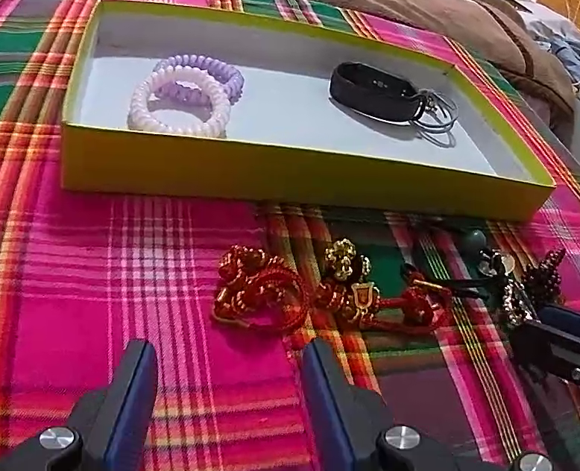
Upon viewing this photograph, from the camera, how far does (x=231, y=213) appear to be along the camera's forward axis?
0.654 ft

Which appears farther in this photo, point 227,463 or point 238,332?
point 238,332

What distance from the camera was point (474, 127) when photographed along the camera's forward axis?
1.083 ft

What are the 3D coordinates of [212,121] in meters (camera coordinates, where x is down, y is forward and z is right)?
(-0.056, 0.219, -0.037)

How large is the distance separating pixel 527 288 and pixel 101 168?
215 mm

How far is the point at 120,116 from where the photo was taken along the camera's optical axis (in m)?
0.220

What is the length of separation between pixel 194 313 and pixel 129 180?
2.48 inches

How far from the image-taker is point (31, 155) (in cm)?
18.4

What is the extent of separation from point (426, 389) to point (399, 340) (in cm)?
2.3

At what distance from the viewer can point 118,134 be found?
6.34 inches

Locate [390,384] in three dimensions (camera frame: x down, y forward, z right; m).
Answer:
(0.056, 0.167, 0.039)

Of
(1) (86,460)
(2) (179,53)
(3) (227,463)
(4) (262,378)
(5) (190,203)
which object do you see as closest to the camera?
(1) (86,460)

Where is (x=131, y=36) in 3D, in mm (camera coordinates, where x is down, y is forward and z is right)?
(-130, 266, -100)

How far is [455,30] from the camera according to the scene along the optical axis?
84.8cm

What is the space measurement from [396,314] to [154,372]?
0.112 meters

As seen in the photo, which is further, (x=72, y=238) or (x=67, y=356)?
(x=72, y=238)

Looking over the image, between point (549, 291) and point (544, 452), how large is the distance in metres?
0.089

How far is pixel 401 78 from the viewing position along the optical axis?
31.0 cm

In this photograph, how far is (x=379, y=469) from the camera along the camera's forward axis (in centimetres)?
7.6

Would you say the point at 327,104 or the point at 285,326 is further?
the point at 327,104

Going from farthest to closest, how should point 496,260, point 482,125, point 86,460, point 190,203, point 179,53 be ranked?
1. point 482,125
2. point 179,53
3. point 496,260
4. point 190,203
5. point 86,460

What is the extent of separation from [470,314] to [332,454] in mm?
145

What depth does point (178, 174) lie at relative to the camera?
0.602 ft
